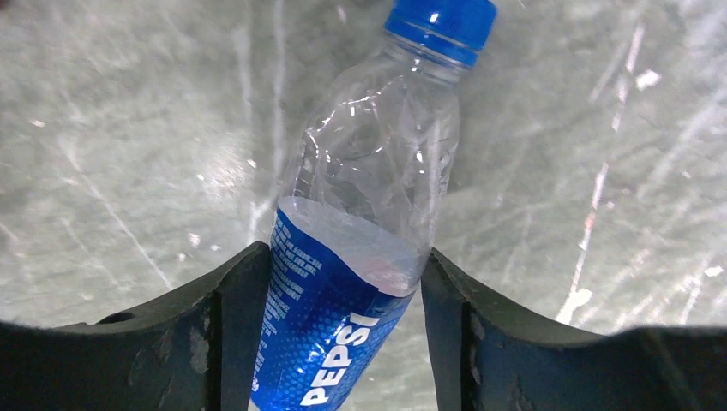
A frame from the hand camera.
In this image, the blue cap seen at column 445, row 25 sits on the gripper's right.
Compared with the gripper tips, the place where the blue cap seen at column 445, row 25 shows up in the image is higher.
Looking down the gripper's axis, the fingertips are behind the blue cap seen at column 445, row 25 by 2.7 centimeters.
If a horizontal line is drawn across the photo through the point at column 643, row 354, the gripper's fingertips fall above it.
